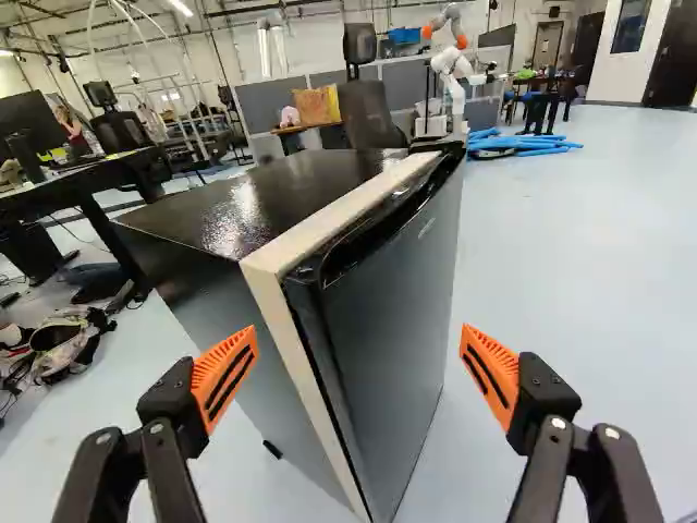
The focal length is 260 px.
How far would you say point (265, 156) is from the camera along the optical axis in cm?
326.0

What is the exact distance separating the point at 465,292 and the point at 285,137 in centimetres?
263.8

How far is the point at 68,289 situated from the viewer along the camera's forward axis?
6.554 feet

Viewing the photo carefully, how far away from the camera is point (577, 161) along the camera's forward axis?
287.9 centimetres

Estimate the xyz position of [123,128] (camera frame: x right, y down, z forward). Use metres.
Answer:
(-1.845, -1.133, 1.976)

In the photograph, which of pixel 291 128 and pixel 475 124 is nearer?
pixel 291 128

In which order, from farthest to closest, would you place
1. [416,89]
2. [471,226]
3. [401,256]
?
[416,89], [471,226], [401,256]

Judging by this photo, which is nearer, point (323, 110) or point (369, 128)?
point (369, 128)

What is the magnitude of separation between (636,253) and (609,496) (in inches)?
81.04

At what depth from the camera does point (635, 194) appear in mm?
2065

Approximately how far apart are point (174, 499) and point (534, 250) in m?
1.94

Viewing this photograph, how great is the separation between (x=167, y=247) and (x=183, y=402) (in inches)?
10.38

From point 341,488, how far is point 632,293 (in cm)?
154.0

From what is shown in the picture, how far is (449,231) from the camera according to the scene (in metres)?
0.50

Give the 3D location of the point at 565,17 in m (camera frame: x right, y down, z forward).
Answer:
(4.834, -5.972, 5.769)

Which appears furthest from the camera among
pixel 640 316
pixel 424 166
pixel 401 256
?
pixel 640 316

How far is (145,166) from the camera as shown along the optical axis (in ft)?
6.20

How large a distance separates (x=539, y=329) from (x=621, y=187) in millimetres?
2070

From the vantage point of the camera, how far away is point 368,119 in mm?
1522

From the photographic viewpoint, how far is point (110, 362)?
1284 mm

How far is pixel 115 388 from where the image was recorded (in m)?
1.13

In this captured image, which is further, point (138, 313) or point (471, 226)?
point (471, 226)

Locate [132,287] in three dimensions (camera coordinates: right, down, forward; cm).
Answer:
(-161.8, 10.2, 182.5)
